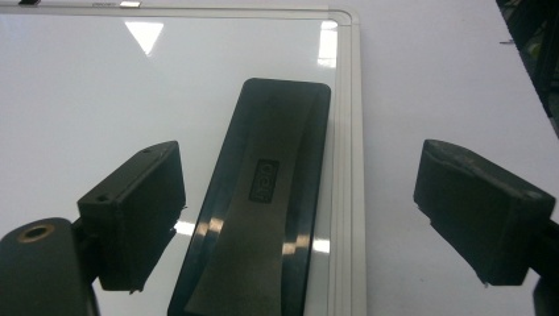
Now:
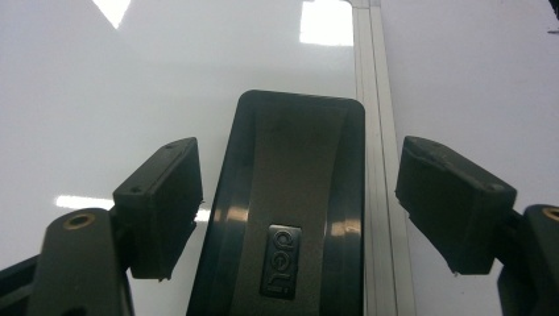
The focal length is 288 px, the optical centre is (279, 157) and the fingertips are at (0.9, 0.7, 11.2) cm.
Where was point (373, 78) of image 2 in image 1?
[349, 83]
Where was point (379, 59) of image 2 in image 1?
[355, 66]
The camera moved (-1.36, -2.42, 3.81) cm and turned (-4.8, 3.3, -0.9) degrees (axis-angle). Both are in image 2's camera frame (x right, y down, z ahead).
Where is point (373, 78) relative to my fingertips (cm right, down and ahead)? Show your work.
Match in image 1: (349, 83)
Lens distortion: small
Without the rotation = (349, 83) rotated by (4.8, -3.3, 0.9) degrees = (335, 59)
Shift in x = 335 - 373 = -38 px
Pixels from centre = 335 - 279 = 56 px
Depth = (focal length * move right - pixels from centre * move ahead) / shift = (288 * (-1.36) - 56 * 3.81) / (-38) = (-391.68 - 213.36) / (-38) = -605.04 / (-38) = 15.9 cm
Right of the camera = (x - centre x) * depth / focal length = (373 - 279) * 15.9 / 288 = 5.2 cm
Down from the camera = (y - centre y) * depth / focal length = (78 - 157) * 15.9 / 288 = -4.4 cm
Offset = (right, down, depth) - fingertips = (5.2, -4.4, 15.9) - (0.9, 0.7, 11.2) = (4.3, -5.1, 4.7) cm
Would the fingertips close on that exact spot? no
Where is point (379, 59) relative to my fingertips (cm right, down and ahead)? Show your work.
Match in image 1: (355, 66)
Lens distortion: small
Without the rotation = (355, 66) rotated by (4.8, -3.3, 0.9) degrees = (341, 41)
Shift in x = 341 - 379 = -38 px
Pixels from centre = 341 - 279 = 62 px
Depth = (focal length * move right - pixels from centre * move ahead) / shift = (288 * (-1.36) - 62 * 3.81) / (-38) = (-391.68 - 236.22) / (-38) = -627.9 / (-38) = 16.5 cm
Right of the camera = (x - centre x) * depth / focal length = (379 - 279) * 16.5 / 288 = 5.7 cm
Down from the camera = (y - centre y) * depth / focal length = (59 - 157) * 16.5 / 288 = -5.6 cm
Offset = (right, down, depth) - fingertips = (5.7, -5.6, 16.5) - (0.9, 0.7, 11.2) = (4.8, -6.3, 5.3) cm
Would the fingertips close on that exact spot? no
